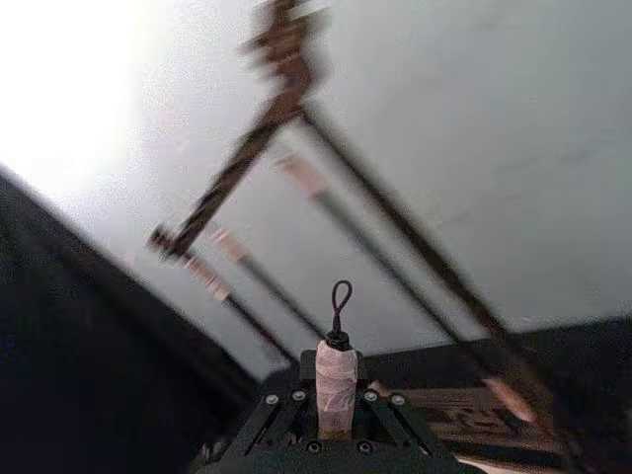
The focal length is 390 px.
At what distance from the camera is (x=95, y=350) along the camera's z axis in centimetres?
94.4

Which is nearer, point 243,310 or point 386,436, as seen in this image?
point 386,436

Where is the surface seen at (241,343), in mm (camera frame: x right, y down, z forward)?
(-181, 265, 975)

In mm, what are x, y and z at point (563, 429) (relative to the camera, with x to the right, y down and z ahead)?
(147, 113, 227)

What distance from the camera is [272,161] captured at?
18.58 inches

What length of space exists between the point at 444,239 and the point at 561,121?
0.536 feet

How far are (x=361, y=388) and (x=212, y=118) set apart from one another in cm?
41.2

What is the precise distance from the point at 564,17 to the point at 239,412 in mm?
1095

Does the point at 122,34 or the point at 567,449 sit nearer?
the point at 567,449

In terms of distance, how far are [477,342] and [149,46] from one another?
53.5 centimetres

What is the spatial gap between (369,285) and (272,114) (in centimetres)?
37.6

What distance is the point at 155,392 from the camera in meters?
0.977

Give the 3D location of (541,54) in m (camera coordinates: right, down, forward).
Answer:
(0.155, -0.125, 0.262)

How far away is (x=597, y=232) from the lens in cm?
32.4

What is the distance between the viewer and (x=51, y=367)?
885 millimetres

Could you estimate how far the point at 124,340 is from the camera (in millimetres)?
989

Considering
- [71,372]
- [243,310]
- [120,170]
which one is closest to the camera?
[243,310]

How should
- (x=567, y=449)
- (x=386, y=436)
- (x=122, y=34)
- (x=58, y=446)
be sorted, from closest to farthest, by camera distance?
(x=386, y=436) < (x=567, y=449) < (x=122, y=34) < (x=58, y=446)

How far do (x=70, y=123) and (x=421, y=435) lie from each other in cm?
74.9

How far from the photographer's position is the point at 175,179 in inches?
24.05

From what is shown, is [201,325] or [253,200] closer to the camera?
[253,200]

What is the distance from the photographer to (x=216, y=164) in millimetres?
532

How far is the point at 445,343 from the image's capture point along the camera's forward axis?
20.92 inches
